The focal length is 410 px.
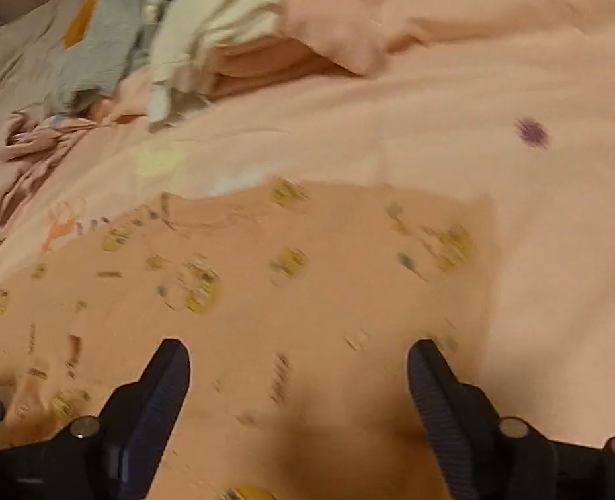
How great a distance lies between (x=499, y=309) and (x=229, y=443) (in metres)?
0.177

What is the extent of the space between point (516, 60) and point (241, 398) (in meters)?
0.378

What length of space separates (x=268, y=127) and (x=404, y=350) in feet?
0.810

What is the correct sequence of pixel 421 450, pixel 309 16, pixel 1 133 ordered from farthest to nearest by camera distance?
pixel 1 133, pixel 309 16, pixel 421 450

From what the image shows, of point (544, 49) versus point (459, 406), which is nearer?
point (459, 406)

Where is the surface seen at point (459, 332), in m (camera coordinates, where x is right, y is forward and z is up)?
(0.087, 0.217, -0.047)

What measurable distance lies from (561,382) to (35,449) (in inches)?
9.14

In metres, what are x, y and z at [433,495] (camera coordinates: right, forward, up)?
(0.064, 0.171, -0.124)

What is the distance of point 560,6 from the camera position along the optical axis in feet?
1.042

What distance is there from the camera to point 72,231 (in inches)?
15.59

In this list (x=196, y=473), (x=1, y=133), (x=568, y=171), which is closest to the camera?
(x=196, y=473)

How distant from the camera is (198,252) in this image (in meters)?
0.312

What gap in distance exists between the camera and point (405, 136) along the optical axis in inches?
12.36

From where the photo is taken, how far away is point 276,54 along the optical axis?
0.375 metres

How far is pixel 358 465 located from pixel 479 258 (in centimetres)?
14.3

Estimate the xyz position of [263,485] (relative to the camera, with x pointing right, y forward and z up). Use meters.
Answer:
(-0.024, 0.196, -0.130)

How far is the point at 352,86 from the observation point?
35.5cm

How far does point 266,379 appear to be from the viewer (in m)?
0.232

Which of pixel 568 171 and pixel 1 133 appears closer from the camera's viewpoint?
pixel 568 171

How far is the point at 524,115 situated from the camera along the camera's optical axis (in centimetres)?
29.1

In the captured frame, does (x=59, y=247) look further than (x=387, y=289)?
Yes

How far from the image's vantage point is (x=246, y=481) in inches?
7.85

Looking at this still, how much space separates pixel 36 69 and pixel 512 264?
0.915 m
